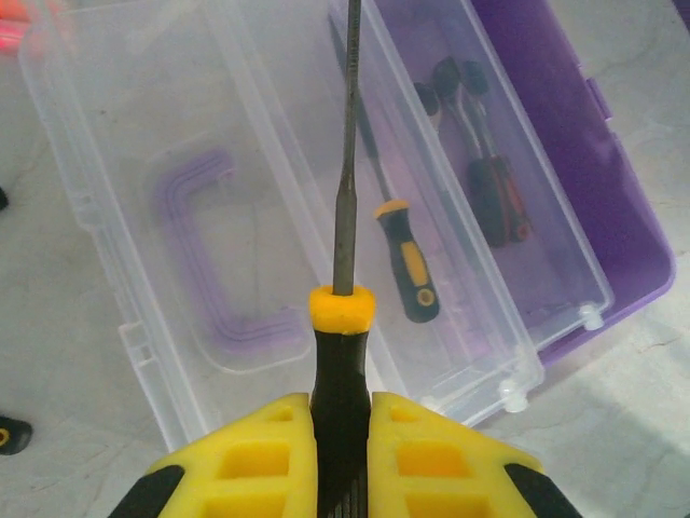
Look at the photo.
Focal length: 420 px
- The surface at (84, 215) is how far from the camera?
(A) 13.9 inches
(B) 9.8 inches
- (B)
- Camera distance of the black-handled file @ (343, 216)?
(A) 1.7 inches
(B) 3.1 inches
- (B)
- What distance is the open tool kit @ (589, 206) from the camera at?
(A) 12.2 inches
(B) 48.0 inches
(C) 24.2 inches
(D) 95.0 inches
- (A)
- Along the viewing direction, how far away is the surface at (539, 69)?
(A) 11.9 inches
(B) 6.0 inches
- (A)
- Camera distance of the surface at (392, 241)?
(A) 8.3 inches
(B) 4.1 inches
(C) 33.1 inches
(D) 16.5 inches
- (A)
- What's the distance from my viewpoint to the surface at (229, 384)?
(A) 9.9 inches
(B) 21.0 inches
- (A)
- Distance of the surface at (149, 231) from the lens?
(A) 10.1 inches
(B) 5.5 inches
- (A)
